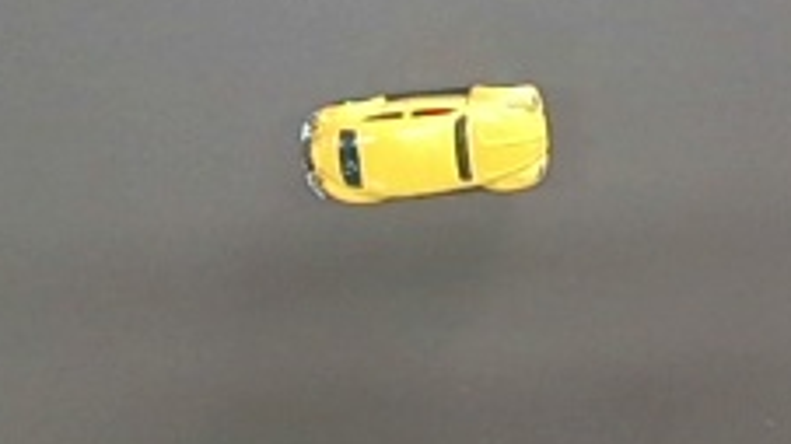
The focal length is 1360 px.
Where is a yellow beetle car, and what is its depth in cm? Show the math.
Pixel: (404, 145)
Opposite edges: (302, 156), (546, 133)
Apparent size = sqrt((546 - 302)^2 + (156 - 133)^2) = 245 px
True size ≈ 10.9 cm
Distance = focal length * true size / apparent size = 1360 * 10.9 / 245 = 60.5 cm
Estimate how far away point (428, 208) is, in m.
0.632
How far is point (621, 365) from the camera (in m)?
0.645
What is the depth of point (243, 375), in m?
0.646
